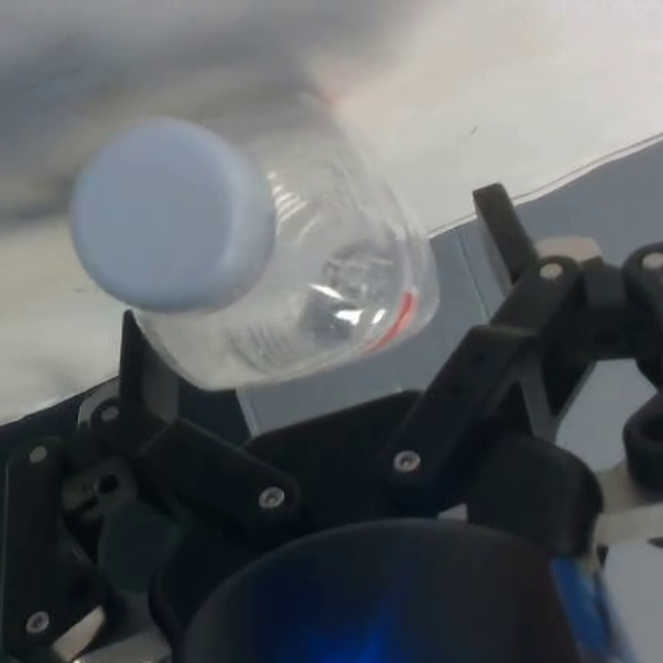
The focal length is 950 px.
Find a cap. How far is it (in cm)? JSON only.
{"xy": [173, 211], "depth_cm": 15.2}
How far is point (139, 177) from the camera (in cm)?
15.2
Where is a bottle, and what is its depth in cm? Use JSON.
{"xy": [267, 261], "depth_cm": 16.4}
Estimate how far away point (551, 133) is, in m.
0.414
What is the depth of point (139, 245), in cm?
15.5
